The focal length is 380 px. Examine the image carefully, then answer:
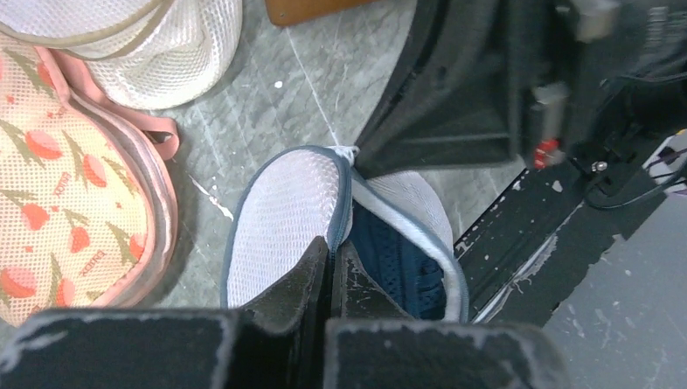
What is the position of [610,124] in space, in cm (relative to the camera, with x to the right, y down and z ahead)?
(26.3, -6.9, 36.3)

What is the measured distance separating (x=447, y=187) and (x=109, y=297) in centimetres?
29.6

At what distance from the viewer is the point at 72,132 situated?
0.305 metres

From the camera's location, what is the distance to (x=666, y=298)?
1.193 ft

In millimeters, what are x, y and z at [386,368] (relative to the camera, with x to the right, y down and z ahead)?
(4, 14, 31)

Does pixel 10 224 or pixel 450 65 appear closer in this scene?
pixel 450 65

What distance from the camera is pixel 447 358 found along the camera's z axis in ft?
0.103

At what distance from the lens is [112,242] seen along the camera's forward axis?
12.03 inches

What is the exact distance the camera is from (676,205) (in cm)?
37.1

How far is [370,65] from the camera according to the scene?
0.363 m

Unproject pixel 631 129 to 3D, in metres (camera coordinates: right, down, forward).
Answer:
(0.283, -0.064, 0.362)

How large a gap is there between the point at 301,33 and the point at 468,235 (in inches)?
9.81

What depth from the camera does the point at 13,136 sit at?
1.002ft

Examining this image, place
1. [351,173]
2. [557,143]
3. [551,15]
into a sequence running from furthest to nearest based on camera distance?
[351,173] → [557,143] → [551,15]

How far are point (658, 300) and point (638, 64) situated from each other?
0.355 m

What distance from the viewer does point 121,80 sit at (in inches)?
12.62

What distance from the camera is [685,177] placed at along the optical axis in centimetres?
37.0

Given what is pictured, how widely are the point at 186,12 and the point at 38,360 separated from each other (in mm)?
327

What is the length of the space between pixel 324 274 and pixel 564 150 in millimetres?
118

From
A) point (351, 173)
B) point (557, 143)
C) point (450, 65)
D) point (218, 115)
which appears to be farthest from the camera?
point (218, 115)

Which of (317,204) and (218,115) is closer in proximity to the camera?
(317,204)
